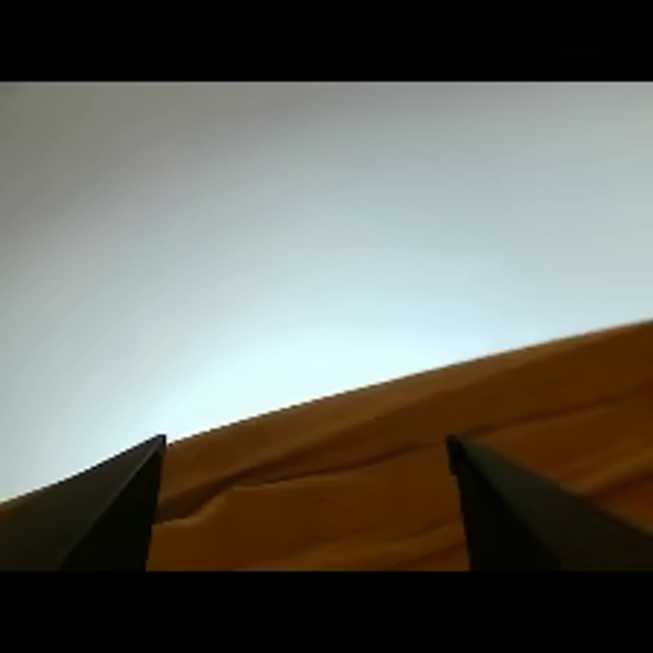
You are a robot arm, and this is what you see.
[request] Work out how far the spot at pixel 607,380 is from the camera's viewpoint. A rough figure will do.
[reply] 43 cm
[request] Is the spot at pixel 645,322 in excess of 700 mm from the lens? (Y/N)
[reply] N
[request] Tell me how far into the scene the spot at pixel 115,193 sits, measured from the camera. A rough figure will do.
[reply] 57 cm
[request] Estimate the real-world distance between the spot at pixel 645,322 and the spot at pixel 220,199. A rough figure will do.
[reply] 32 cm
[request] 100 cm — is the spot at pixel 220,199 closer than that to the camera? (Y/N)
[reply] Y
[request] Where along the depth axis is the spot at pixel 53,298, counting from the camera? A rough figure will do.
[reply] 54 cm
